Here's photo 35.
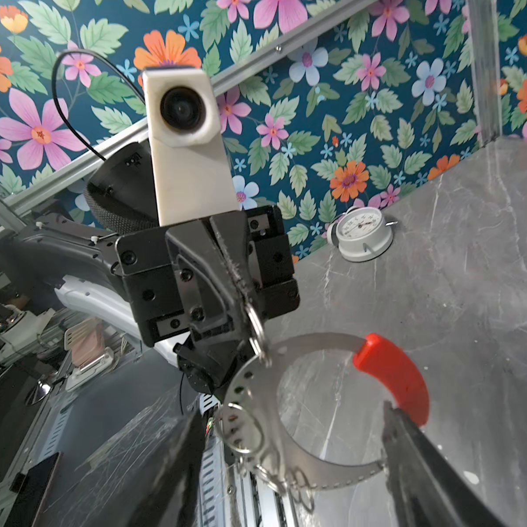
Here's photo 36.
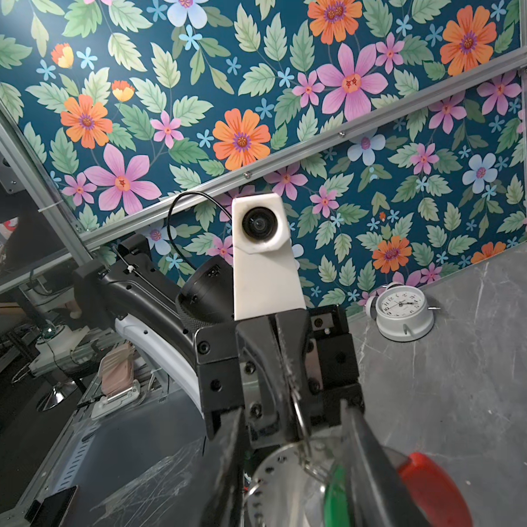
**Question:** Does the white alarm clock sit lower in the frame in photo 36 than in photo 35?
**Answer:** yes

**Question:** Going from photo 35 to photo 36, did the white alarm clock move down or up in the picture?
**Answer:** down

